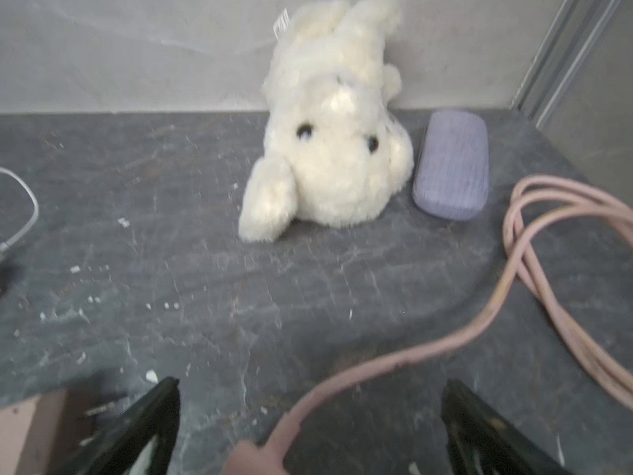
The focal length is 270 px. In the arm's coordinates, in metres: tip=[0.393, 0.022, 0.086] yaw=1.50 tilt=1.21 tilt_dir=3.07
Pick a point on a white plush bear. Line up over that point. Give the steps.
White plush bear: pixel (326, 135)
Going straight down, the gripper lands at: (317, 430)
Gap right in the image ≈ 0.006 m
Gap up in the image ≈ 0.151 m
Image right, in the arm's axes = (cos(yaw), sin(yaw)) = (cos(1.50), sin(1.50)) = (0.071, 0.997)
Image up, in the arm's axes = (-sin(yaw), cos(yaw)) = (-0.997, 0.071)
Move = gap right × image right + gap up × image up = 0.006 × (0.071, 0.997) + 0.151 × (-0.997, 0.071) = (-0.150, 0.017) m
Goal = tip + move = (0.393, 0.022) + (-0.150, 0.017) = (0.243, 0.039) m
Length of the move = √((-0.150)² + 0.017²) = 0.151 m
Lined up before moving (within 0.02 m)? 0.151 ≥ 0.02, so no
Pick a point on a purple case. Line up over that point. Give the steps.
Purple case: pixel (452, 165)
Going straight down, the gripper lands at: (317, 430)
Gap right in the image ≈ 0.122 m
Gap up in the image ≈ 0.180 m
Image right, in the arm's axes = (cos(yaw), sin(yaw)) = (cos(1.50), sin(1.50)) = (0.071, 0.997)
Image up, in the arm's axes = (-sin(yaw), cos(yaw)) = (-0.997, 0.071)
Move = gap right × image right + gap up × image up = 0.122 × (0.071, 0.997) + 0.180 × (-0.997, 0.071) = (-0.171, 0.134) m
Goal = tip + move = (0.393, 0.022) + (-0.171, 0.134) = (0.222, 0.156) m
Length of the move = √((-0.171)² + 0.134²) = 0.217 m
Lined up before moving (within 0.02 m)? 0.217 ≥ 0.02, so no
